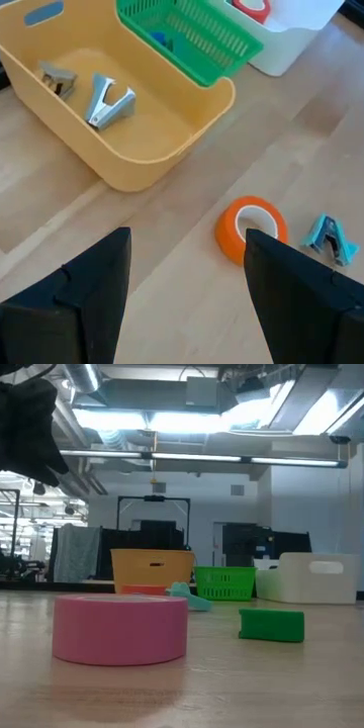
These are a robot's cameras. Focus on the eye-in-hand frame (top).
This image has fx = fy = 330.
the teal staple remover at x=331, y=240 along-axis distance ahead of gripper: 19 cm
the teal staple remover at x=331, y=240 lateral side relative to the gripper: right
